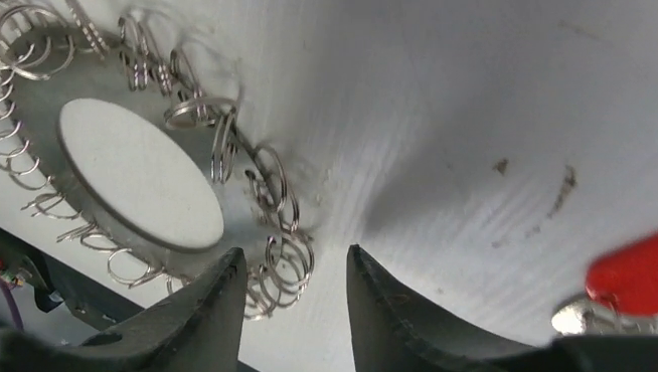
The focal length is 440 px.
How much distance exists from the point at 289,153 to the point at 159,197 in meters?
0.08

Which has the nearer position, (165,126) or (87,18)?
(87,18)

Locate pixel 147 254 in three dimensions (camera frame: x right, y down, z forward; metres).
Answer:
(-0.103, 0.039, 0.236)

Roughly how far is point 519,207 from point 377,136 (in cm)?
4.4

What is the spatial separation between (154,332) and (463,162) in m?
0.09

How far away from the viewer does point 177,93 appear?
14.4 cm

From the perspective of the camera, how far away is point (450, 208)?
134 millimetres

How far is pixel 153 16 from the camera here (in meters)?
0.13

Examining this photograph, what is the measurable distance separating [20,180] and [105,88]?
138 mm

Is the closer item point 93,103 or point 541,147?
point 541,147

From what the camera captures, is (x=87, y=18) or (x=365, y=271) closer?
(x=365, y=271)

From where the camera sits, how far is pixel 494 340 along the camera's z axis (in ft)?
0.24

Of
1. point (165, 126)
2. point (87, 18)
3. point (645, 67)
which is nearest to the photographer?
point (645, 67)

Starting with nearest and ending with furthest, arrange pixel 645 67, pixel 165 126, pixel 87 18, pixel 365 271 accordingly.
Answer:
pixel 645 67 < pixel 365 271 < pixel 87 18 < pixel 165 126

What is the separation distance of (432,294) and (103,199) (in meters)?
0.17

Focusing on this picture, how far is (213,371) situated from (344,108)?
0.08 metres

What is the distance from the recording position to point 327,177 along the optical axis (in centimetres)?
14.5

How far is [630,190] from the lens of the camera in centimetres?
10.9

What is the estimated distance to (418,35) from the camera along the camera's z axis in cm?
10.3

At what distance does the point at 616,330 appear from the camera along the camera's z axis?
139 millimetres

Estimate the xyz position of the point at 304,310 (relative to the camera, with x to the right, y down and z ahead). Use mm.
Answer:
(-13, 62, 213)

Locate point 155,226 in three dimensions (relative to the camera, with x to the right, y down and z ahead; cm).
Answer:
(-8.8, 2.1, 21.4)

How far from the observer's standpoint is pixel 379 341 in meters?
0.08
